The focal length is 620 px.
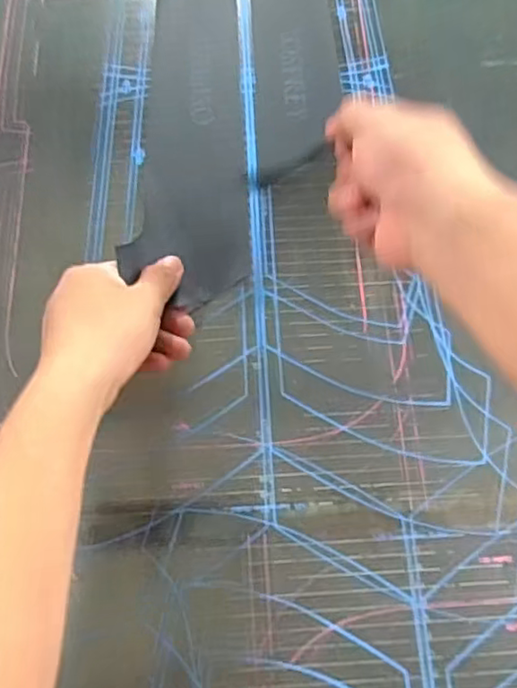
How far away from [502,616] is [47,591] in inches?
10.87

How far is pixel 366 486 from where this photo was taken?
41.3cm

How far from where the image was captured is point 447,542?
403 mm

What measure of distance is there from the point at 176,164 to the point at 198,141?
2.9 cm

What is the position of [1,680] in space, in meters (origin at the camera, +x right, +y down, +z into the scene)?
(-0.097, 0.127, 0.237)

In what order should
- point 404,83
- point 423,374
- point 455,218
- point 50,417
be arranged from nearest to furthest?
point 455,218, point 50,417, point 423,374, point 404,83

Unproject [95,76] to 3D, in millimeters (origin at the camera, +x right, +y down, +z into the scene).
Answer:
(-142, -233, 528)

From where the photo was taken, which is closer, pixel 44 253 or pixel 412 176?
pixel 412 176

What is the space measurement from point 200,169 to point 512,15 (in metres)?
0.32

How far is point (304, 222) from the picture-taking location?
0.48m

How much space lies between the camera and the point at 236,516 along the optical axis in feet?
1.33

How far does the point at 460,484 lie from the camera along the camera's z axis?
0.41 m

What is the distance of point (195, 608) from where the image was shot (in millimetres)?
385

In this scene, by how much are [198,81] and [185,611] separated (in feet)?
1.36

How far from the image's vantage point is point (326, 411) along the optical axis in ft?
1.41

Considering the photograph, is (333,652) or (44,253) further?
(44,253)

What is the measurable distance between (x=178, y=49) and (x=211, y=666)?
477 mm

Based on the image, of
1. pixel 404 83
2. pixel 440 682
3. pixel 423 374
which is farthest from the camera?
pixel 404 83

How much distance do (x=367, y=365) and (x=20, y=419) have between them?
9.41 inches

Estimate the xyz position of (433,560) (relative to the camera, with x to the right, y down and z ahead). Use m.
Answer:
(0.112, 0.138, 0.399)

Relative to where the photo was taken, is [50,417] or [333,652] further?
[333,652]

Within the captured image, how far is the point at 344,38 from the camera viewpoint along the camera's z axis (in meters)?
0.55

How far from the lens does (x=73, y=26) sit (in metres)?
0.55
